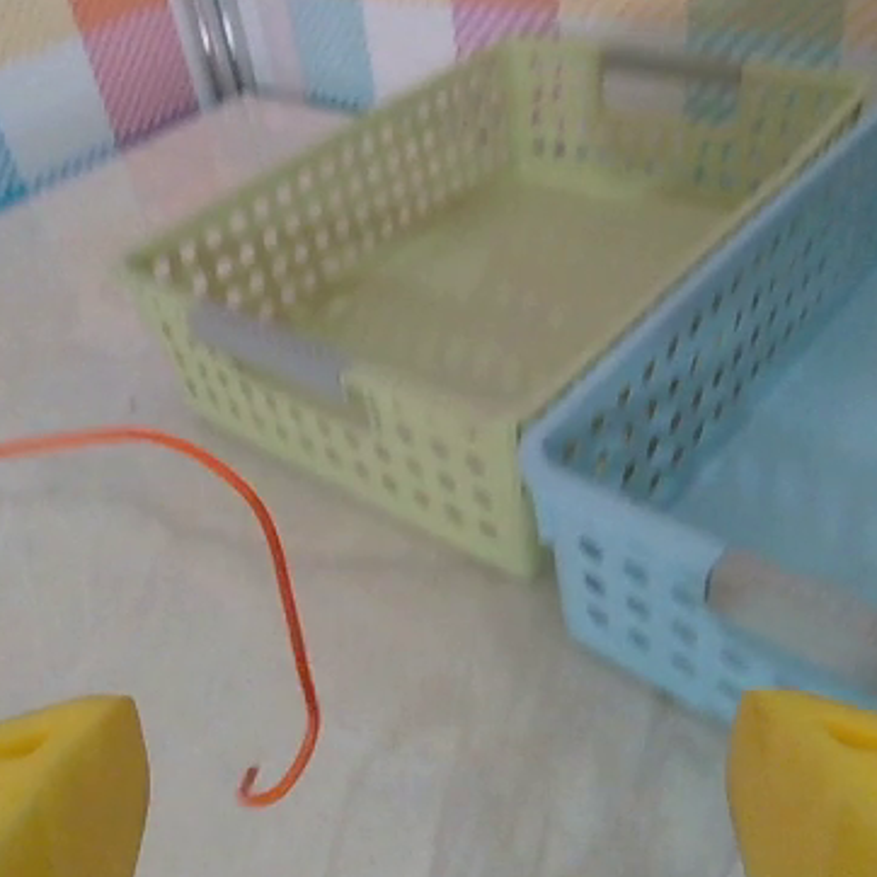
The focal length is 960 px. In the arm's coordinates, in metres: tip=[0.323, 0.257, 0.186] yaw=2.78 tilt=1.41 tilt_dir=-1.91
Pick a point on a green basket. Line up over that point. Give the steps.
Green basket: at (391, 301)
Where the gripper would land: below the image
Offset right in the image ≈ -0.040 m
Offset up in the image ≈ 0.363 m
Image right, in the arm's axes = (cos(yaw), sin(yaw)) = (cos(2.78), sin(2.78)) = (-0.935, 0.354)
Image up, in the arm's axes = (-sin(yaw), cos(yaw)) = (-0.354, -0.935)
Move = offset right × image right + offset up × image up = -0.040 × (-0.935, 0.354) + 0.363 × (-0.354, -0.935) = (-0.091, -0.354) m
Target = tip + move = (0.323, 0.257) + (-0.091, -0.354) = (0.232, -0.097) m
Distance to move = √((-0.091)² + (-0.354)²) = 0.366 m
Already lined up (within 0.02 m)? 0.366 ≥ 0.02, so no
